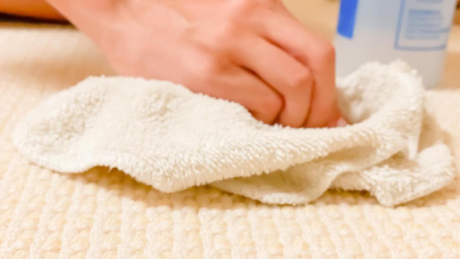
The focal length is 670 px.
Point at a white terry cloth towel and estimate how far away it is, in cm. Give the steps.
Pixel: (241, 142)
Opposite edges: (16, 129), (447, 148)
Apparent size = sqrt((447 - 16)**2 + (148 - 129)**2) = 431 px
Actual size ~ 25.0 cm
Depth = focal length * actual size / apparent size = 670 * 25.0 / 431 = 38.9 cm
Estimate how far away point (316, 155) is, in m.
0.371
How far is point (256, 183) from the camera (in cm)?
38.3
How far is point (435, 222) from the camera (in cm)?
36.0
